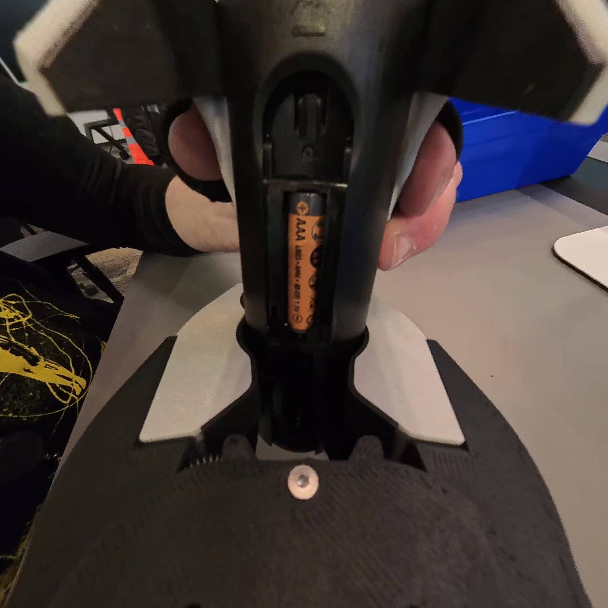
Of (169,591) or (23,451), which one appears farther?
(23,451)

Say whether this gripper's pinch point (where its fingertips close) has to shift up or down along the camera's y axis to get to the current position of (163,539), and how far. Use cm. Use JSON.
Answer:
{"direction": "down", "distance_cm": 4.7}

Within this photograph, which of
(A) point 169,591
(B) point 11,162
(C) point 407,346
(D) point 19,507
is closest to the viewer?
(A) point 169,591

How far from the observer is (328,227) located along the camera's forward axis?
0.067 meters

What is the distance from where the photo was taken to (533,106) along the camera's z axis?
0.037 meters

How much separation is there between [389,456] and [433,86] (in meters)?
0.087

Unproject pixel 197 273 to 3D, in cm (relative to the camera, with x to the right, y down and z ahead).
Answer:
(-13.4, -3.8, 32.2)

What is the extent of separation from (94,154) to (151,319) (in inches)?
7.57

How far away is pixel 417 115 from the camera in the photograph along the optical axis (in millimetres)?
62

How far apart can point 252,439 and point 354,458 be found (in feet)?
0.466

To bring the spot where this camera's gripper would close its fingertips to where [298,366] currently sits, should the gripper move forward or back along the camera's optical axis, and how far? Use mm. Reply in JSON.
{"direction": "back", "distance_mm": 55}

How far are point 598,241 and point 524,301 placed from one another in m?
0.126

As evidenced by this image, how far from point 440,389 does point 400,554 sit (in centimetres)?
4.3

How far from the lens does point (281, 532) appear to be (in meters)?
0.043

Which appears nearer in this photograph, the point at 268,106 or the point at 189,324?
the point at 268,106

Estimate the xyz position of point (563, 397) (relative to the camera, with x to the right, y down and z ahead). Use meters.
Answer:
(0.178, 0.064, 0.175)

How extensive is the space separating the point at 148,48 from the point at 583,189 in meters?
0.505

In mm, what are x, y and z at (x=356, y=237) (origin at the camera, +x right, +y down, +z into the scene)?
(14, -17, 67)

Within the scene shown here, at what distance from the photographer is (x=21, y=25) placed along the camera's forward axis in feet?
7.442

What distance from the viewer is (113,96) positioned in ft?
0.129

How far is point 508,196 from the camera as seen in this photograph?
1.143 ft

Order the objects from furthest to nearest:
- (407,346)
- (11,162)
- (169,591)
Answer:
(11,162)
(407,346)
(169,591)

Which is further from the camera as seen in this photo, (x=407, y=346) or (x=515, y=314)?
(x=515, y=314)

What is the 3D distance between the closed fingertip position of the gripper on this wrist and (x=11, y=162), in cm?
30.7

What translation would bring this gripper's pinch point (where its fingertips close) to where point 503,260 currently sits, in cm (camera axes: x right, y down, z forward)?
(21.1, -3.7, 12.6)

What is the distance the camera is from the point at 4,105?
0.220m

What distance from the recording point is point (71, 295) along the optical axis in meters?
0.299
